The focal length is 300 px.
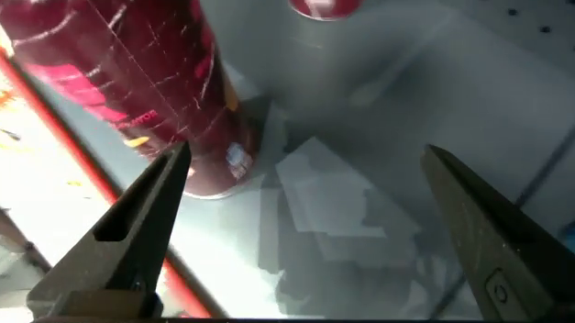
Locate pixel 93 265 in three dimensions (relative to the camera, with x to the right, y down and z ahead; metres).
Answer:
(-0.044, 0.023, 0.068)

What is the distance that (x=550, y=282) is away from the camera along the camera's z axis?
0.06 metres

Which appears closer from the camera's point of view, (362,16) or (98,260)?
(98,260)

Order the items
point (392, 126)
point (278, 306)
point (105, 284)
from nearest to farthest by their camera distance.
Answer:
point (105, 284)
point (278, 306)
point (392, 126)

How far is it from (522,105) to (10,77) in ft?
1.40

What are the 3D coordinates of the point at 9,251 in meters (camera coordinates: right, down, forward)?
(-0.319, 0.104, 0.344)

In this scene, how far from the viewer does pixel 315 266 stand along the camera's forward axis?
0.19 metres

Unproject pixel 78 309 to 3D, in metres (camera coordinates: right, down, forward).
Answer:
(-0.041, 0.029, 0.058)

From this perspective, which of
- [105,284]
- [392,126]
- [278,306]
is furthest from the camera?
[392,126]

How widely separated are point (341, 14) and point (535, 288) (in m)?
0.24

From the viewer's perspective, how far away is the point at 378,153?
0.22 metres

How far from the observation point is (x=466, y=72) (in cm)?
24.3

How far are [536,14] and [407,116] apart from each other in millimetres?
115

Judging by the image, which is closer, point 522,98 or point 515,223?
point 515,223

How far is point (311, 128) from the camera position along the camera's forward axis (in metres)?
0.23

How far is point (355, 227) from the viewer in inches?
7.90

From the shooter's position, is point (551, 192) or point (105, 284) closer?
point (105, 284)

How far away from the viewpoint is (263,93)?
0.24m

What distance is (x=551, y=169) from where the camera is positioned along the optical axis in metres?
0.21

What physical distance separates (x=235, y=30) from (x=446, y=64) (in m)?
0.18

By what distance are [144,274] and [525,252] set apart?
0.10 m

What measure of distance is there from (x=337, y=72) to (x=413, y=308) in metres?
0.18

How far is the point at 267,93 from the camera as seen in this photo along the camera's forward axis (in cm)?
24.2
